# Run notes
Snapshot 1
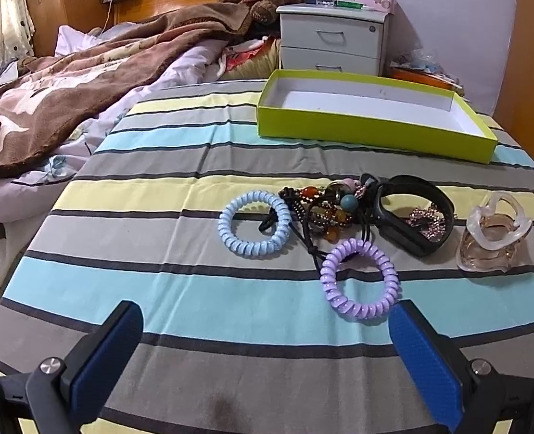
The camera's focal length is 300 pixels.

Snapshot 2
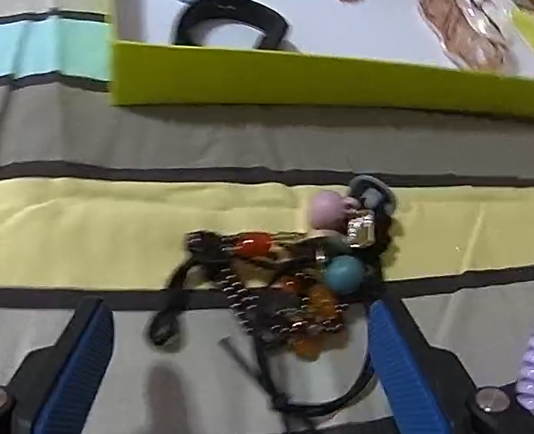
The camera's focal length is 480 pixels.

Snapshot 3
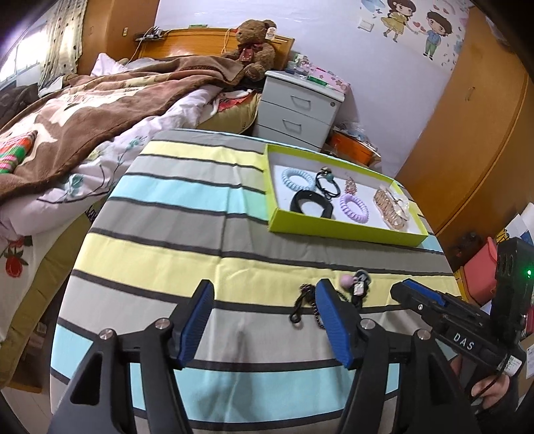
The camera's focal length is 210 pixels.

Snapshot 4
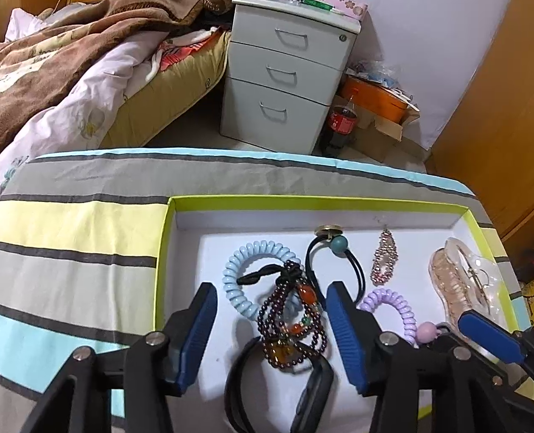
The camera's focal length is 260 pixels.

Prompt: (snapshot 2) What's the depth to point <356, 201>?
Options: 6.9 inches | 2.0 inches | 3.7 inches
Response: 6.9 inches

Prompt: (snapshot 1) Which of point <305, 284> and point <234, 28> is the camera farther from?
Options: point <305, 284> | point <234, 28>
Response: point <234, 28>

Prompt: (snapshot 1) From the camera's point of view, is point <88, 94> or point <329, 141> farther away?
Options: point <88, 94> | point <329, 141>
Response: point <88, 94>

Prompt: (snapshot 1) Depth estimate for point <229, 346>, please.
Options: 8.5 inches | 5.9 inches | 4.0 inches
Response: 5.9 inches

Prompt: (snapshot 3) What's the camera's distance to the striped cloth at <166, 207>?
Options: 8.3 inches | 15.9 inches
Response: 8.3 inches

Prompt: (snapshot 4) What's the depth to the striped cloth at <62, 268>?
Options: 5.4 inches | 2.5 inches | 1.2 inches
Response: 5.4 inches

